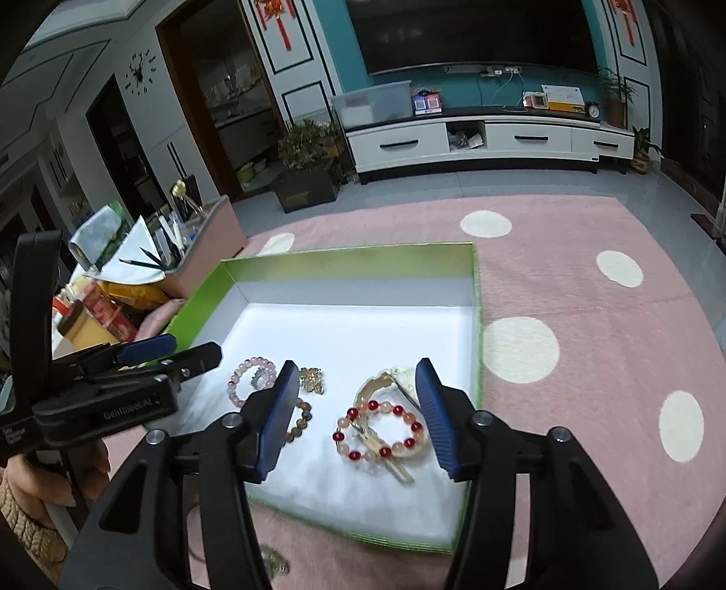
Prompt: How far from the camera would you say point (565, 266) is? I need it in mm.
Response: 250 mm.

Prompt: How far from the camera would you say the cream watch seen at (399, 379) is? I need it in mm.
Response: 174 mm.

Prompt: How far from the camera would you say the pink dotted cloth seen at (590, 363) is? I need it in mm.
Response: 167 mm.

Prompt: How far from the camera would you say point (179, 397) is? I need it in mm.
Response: 234 mm.

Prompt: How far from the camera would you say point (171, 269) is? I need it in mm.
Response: 374 mm.

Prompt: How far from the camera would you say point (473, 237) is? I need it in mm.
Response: 330 mm.

